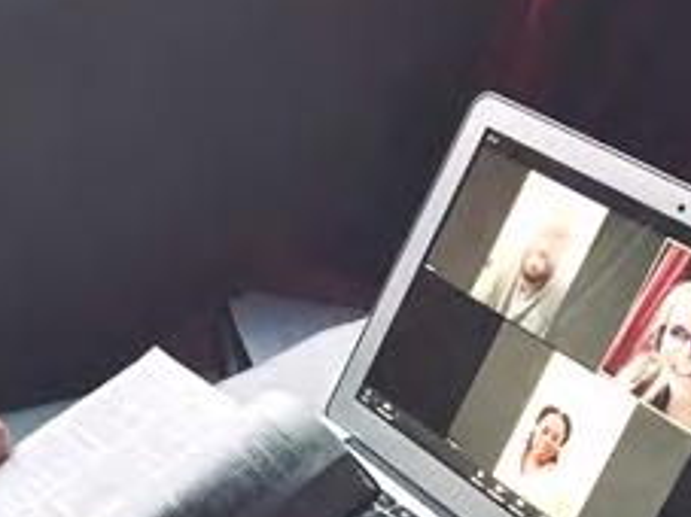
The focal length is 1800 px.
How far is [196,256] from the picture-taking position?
155 centimetres

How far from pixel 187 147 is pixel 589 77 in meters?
0.34

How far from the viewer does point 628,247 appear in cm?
100

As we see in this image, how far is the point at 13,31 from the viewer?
1356 mm

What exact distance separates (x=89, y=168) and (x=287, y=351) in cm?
29

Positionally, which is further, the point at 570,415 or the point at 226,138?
the point at 226,138

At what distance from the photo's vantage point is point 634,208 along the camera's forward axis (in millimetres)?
1004

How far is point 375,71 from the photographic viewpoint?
5.21 feet

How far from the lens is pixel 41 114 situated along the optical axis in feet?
4.60

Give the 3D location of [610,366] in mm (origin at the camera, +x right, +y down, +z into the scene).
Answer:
(141, 58, 991)

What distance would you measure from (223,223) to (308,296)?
0.14 m

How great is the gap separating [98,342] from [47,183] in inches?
6.3

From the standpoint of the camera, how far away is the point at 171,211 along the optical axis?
1515mm

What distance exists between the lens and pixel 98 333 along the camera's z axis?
1.52 m

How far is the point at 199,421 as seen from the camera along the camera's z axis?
36.4 inches

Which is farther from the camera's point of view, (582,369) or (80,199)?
(80,199)

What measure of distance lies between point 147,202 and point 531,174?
510 mm

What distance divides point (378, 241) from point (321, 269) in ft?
0.44

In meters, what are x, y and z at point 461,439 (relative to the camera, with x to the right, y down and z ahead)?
(0.07, 0.11, 1.06)

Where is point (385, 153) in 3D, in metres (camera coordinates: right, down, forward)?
(0.03, -0.09, 1.62)

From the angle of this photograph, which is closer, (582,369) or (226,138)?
(582,369)
